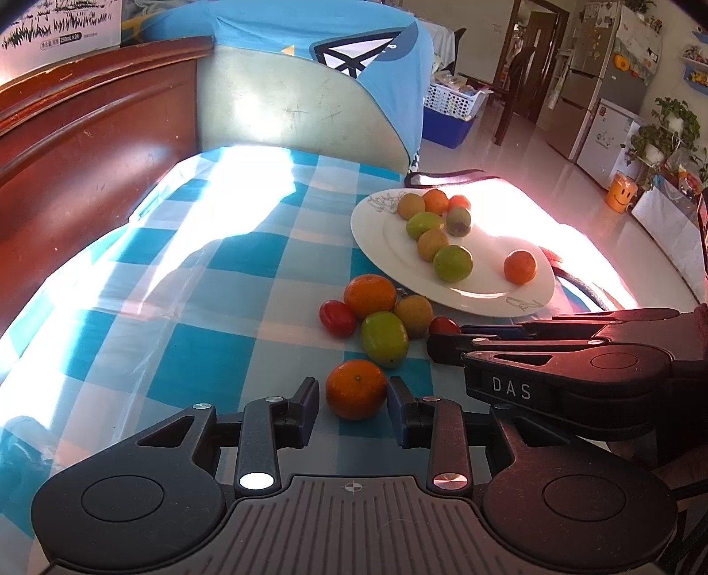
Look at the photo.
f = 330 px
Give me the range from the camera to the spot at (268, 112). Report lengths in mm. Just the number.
382
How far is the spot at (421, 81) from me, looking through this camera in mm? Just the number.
347
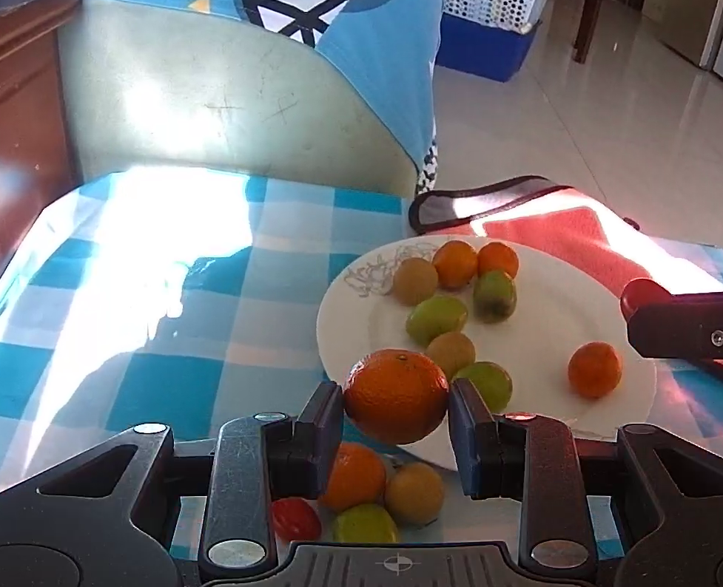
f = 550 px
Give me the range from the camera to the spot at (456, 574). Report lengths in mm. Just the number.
58
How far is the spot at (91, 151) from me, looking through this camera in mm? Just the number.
441
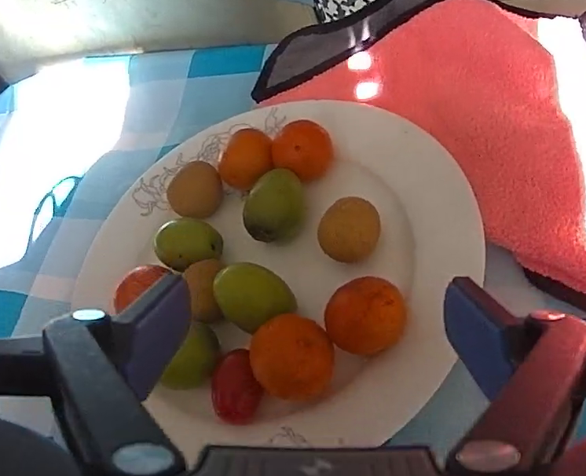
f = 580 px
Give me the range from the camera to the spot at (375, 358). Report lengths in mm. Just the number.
223
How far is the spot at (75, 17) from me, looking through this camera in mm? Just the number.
409
